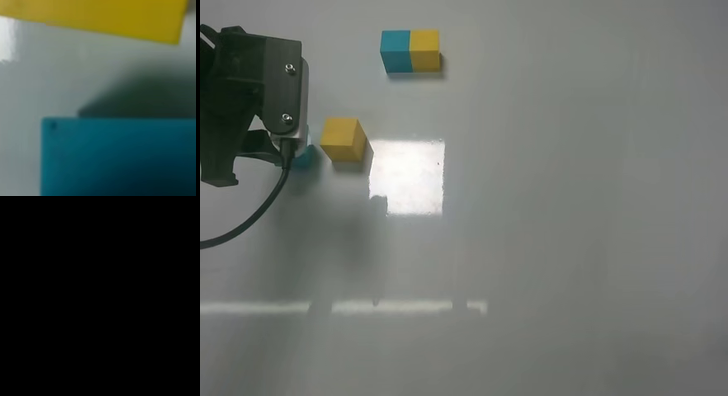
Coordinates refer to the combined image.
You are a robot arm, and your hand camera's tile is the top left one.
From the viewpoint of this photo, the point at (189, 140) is 10.5 centimeters away.
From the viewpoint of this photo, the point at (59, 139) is 10.6 centimeters away.
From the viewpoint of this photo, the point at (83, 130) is 10.6 centimeters away.
